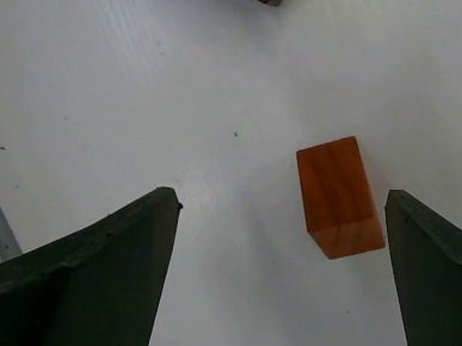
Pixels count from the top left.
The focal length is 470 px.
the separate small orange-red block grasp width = 30 millimetres
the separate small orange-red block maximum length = 55 millimetres
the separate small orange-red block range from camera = 206 millimetres
